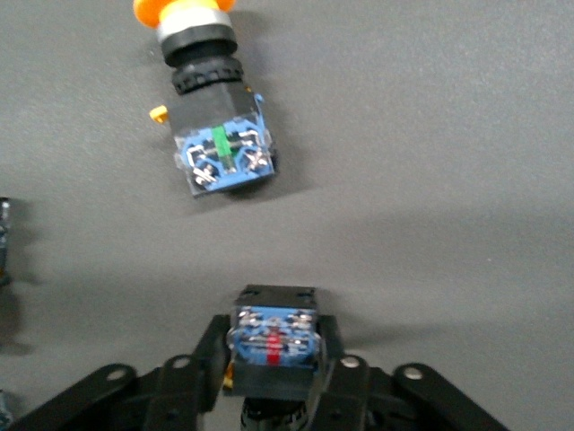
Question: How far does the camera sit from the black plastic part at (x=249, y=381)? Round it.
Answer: approx. 5 in

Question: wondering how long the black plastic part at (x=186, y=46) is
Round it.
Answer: approx. 1 in

